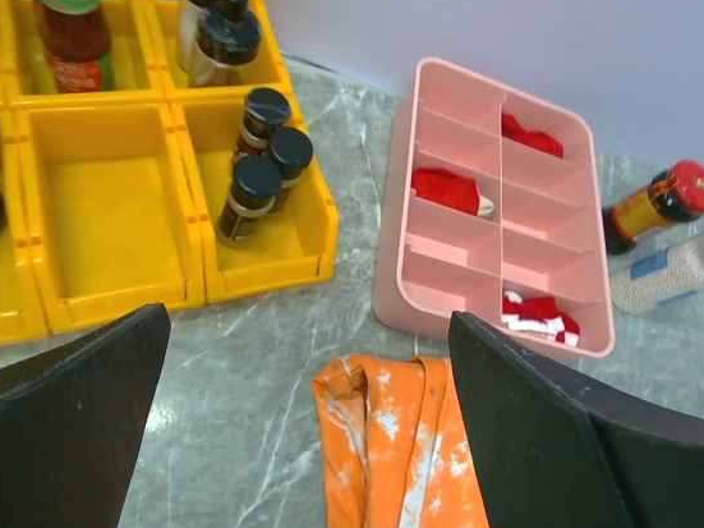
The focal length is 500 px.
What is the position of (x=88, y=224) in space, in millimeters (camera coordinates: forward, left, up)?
(439, 238, 36)

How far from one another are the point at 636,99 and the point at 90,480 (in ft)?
2.447

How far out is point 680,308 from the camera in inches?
26.64

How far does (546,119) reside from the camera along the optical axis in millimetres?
623

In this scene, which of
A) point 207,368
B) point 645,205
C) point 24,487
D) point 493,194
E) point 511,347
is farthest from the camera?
point 645,205

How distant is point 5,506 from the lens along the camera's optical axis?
74mm

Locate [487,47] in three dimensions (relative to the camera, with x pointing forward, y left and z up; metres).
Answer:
(0.590, -0.159, 0.253)

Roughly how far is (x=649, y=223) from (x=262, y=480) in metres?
0.512

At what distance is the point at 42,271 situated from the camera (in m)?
0.347

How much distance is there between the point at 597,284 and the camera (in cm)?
53.3

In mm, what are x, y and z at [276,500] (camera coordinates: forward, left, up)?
(413, 63, -197)

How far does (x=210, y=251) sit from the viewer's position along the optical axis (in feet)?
1.318

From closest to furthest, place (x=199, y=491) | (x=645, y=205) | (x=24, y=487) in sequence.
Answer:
(x=24, y=487)
(x=199, y=491)
(x=645, y=205)

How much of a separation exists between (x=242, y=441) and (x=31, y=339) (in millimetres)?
185

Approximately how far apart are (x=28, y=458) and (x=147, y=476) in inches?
13.85

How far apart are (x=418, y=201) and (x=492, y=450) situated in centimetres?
40.6

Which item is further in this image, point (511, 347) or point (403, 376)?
point (403, 376)

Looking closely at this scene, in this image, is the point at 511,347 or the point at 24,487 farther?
the point at 511,347

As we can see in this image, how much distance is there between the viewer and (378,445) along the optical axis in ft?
1.350

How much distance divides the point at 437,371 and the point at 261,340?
0.536 ft

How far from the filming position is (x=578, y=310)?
1.760 feet

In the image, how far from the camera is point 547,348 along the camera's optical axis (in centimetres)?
47.8

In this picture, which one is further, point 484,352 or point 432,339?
point 432,339
